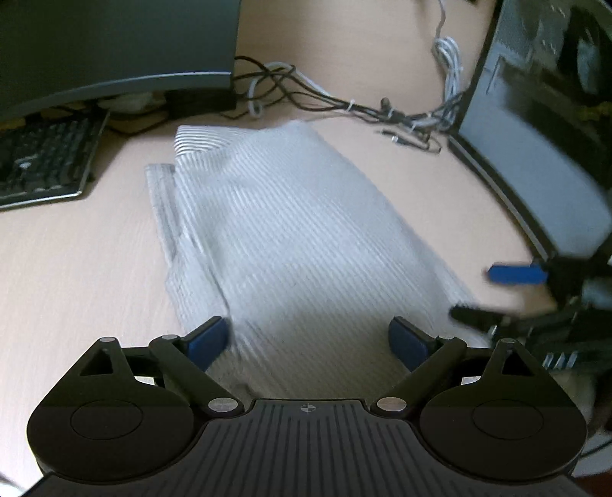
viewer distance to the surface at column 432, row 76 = 37.5cm
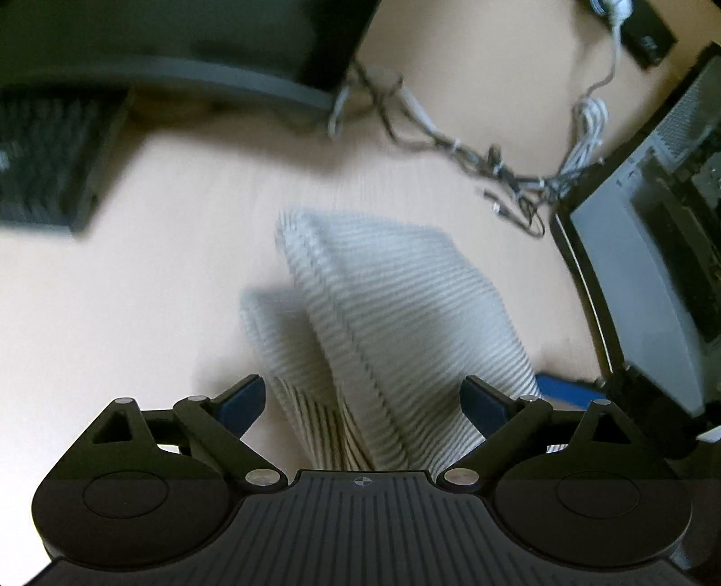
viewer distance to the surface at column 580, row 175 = 37.2cm
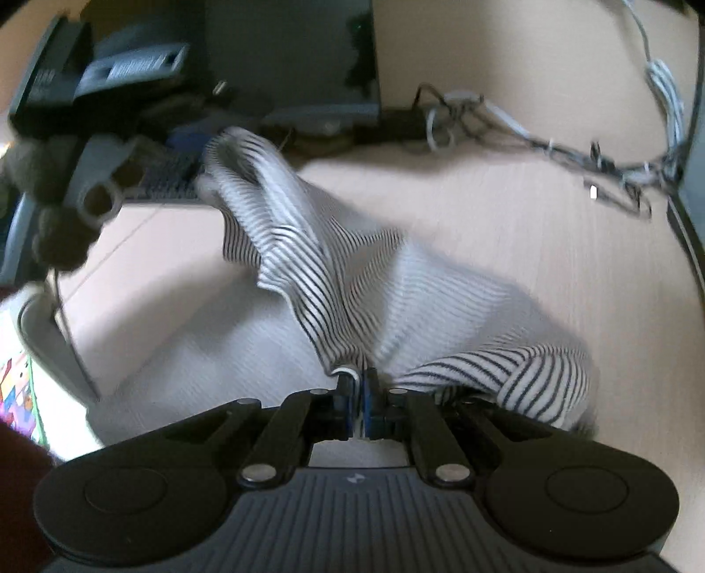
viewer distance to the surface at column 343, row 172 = 39.6cm
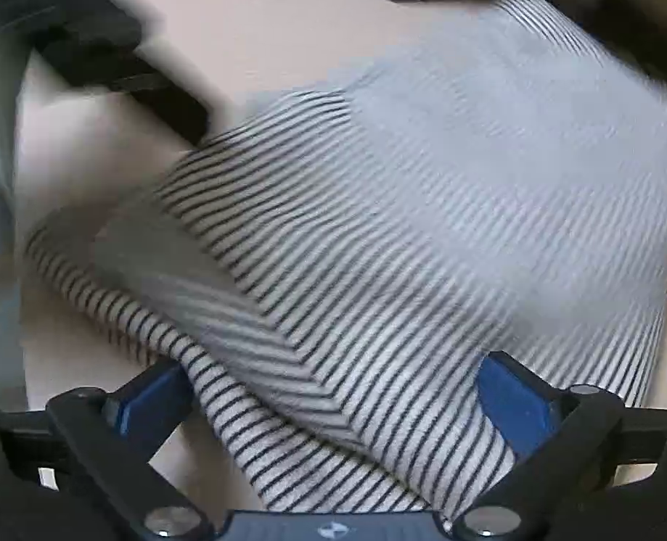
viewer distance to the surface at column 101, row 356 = 18.4cm
